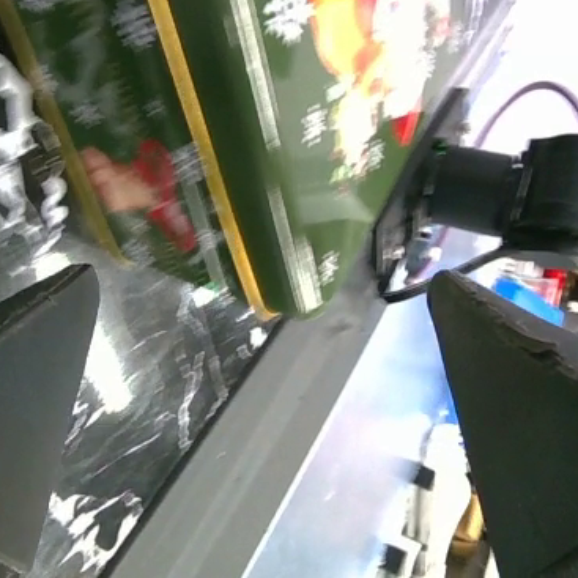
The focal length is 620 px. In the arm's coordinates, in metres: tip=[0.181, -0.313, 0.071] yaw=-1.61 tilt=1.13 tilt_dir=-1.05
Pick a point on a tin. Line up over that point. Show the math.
Tin: at (238, 27)
Spot straight below the gripper: (198, 266)
Gap right in the image ≈ -0.016 m, after correcting for the viewing angle (in raw pixels, the point is right of the landing spot)
Gap up in the image ≈ 0.062 m
Image right, in the arm's axes = (cos(yaw), sin(yaw)) = (cos(-1.61), sin(-1.61)) = (-0.039, -0.999)
Image up, in the arm's axes = (-sin(yaw), cos(yaw)) = (0.999, -0.039)
Move = gap right · image right + gap up · image up = -0.016 · (-0.039, -0.999) + 0.062 · (0.999, -0.039) = (0.063, 0.014) m
New position = tip + move = (0.181, -0.313) + (0.063, 0.014) = (0.244, -0.299) m
Distance to move = √(0.063² + 0.014²) = 0.065 m
Lined up already (within 0.02 m)? 0.065 ≥ 0.02, so no
